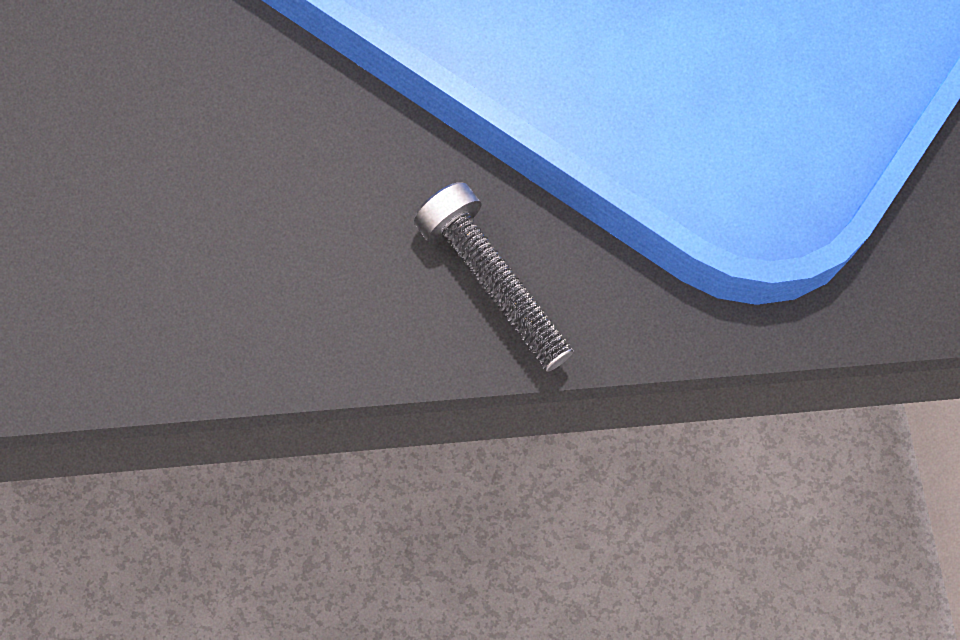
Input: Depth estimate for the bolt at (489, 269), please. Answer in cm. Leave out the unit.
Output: 36
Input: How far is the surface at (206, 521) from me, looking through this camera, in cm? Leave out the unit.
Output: 95
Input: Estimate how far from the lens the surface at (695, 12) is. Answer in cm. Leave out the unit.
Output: 40
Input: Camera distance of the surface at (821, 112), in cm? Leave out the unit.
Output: 39
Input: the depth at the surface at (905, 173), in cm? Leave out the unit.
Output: 38
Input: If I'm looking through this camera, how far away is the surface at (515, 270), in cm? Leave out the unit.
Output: 37
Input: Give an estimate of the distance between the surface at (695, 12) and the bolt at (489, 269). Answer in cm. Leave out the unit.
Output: 9
